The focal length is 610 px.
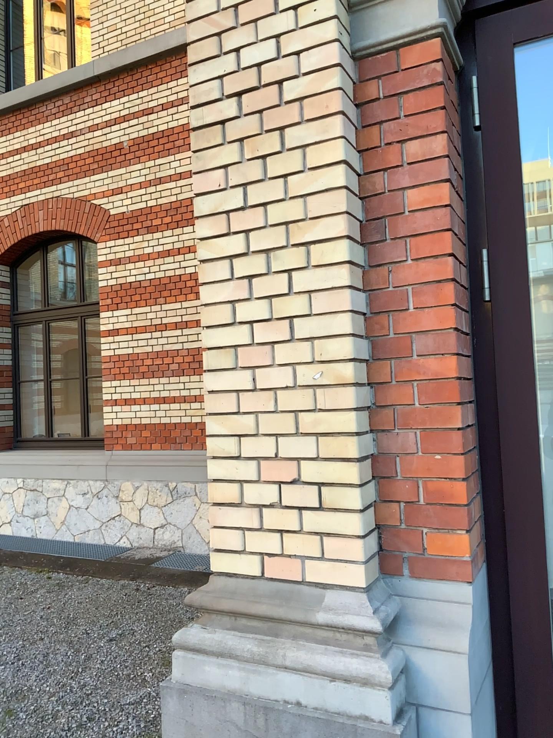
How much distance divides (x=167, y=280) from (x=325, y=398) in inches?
27.4

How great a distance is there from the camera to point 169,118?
2023 millimetres

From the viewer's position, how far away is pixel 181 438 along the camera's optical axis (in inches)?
78.3

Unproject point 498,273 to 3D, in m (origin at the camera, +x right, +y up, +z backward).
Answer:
(0.68, 0.27, -1.88)

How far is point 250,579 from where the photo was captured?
183cm

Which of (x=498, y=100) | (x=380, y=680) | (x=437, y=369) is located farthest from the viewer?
(x=498, y=100)

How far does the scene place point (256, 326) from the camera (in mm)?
1850

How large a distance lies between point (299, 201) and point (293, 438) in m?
0.69

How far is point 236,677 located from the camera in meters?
1.73

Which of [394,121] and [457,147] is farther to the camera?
[457,147]

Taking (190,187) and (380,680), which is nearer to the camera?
(380,680)

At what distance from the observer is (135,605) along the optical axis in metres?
4.57

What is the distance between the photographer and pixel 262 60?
6.09ft

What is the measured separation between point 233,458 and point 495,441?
80 centimetres

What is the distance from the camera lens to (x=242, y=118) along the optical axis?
1.88 m

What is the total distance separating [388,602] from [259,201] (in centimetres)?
122

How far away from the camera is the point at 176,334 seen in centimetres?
201

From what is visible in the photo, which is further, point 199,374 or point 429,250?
point 199,374

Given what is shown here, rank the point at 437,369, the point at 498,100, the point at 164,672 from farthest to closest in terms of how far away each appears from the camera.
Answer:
the point at 164,672
the point at 498,100
the point at 437,369

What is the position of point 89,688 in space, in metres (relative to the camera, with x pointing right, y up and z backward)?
(-1.04, -1.83, -3.42)

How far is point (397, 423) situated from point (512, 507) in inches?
17.9

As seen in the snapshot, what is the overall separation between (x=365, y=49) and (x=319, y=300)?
78 centimetres

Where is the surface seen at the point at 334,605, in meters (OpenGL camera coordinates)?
(0.16, -0.67, -1.69)
